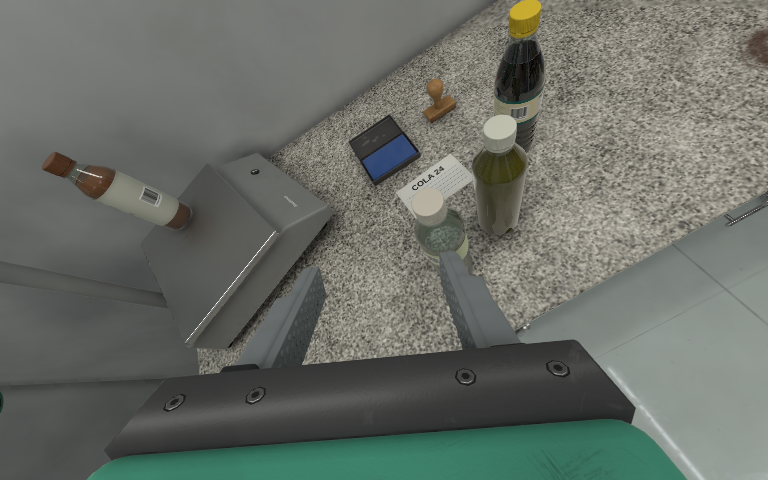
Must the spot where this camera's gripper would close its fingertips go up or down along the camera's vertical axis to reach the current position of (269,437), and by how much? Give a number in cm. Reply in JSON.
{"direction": "down", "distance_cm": 2.1}

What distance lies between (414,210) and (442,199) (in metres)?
0.028

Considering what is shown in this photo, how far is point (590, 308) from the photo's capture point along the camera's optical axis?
112.8 cm

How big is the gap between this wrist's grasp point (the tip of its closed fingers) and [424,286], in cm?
31.2

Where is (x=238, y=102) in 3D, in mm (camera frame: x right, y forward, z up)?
(-307, 601, 290)

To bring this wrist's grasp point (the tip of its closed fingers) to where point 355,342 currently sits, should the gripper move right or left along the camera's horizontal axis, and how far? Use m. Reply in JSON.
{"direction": "left", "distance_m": 0.045}

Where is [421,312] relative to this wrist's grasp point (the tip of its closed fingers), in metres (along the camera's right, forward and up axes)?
(0.061, 0.286, -0.094)

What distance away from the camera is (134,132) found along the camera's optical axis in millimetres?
564

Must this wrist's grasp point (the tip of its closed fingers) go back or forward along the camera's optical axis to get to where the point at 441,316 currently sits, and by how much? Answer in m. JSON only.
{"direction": "forward", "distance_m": 0.273}

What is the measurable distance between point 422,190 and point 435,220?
32 mm

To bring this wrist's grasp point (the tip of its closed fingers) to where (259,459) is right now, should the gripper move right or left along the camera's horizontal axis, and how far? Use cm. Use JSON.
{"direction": "left", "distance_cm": 2.2}

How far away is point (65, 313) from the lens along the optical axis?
0.849 meters

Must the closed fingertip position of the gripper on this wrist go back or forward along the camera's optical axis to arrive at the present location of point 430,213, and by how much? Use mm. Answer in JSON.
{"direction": "forward", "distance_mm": 100}

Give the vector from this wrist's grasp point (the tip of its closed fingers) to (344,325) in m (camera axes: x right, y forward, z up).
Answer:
(-0.065, 0.321, -0.125)

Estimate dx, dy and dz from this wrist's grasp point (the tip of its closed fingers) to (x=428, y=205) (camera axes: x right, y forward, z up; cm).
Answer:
(4.4, 10.4, 5.2)

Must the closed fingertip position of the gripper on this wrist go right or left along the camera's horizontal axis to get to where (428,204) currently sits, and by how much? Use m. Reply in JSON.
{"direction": "right", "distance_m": 0.044}

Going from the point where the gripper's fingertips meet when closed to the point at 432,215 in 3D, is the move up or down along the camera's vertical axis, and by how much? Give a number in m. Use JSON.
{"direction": "up", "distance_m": 0.043}

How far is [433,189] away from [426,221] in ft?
0.102

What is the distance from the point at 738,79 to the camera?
1.381ft

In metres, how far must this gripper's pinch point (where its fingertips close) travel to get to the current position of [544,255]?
0.350
